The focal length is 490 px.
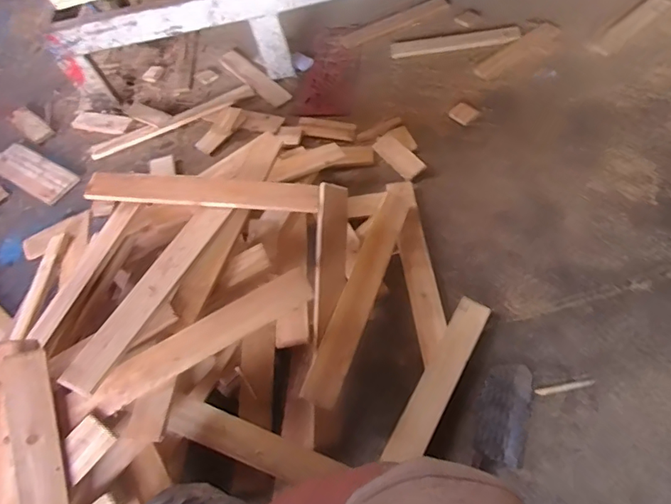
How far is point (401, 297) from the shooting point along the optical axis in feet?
3.374

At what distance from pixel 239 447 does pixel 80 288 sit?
0.463 meters

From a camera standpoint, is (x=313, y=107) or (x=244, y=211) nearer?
(x=244, y=211)

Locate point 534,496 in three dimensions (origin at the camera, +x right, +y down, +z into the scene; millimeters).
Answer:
(344, 421, 817)

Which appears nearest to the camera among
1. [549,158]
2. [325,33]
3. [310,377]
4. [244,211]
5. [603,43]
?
[310,377]

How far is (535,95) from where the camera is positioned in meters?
1.323

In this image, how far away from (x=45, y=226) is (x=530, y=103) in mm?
1411

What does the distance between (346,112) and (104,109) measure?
2.757 ft

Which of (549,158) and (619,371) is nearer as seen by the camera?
(619,371)

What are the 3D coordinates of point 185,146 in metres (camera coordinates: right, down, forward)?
(-0.452, -0.320, 1.527)

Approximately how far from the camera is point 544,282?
1.011m

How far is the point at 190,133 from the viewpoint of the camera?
154.9 centimetres

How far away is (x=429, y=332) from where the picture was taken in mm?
969

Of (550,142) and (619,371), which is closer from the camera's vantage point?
(619,371)

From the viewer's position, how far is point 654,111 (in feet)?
4.068

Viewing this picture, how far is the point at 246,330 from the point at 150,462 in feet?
1.010

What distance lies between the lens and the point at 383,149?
1.318m

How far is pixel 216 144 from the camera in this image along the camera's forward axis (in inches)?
58.37

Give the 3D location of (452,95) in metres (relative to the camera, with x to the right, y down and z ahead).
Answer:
(0.338, -0.452, 1.386)

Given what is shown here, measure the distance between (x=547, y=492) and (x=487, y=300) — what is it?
36.5 cm

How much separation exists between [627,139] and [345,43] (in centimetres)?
93.1

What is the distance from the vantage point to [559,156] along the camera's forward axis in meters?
1.205

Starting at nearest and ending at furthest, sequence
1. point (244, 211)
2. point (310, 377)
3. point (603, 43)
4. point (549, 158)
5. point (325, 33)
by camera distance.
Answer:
point (310, 377) < point (244, 211) < point (549, 158) < point (603, 43) < point (325, 33)
